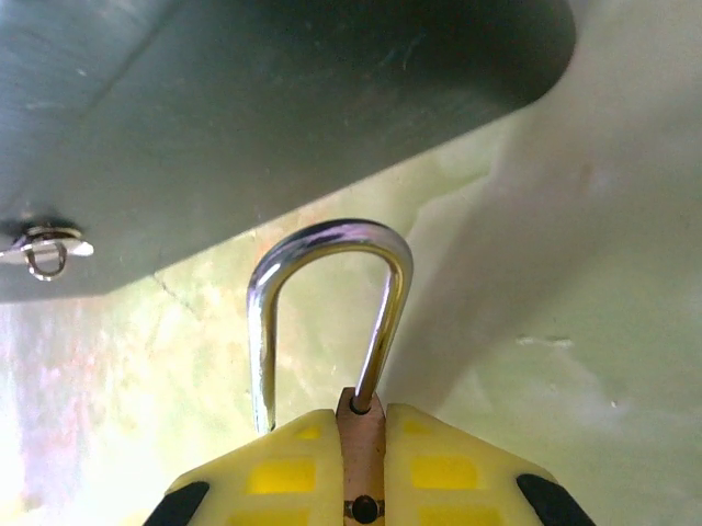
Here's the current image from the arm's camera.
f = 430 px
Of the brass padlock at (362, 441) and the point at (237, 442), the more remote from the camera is the point at (237, 442).
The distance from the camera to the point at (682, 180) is 2.9 in.
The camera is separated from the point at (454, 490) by 2.4 in.
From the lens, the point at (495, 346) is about 3.7 in away.
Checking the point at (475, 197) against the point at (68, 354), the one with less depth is the point at (475, 197).
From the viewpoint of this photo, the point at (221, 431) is 6.3 in away.
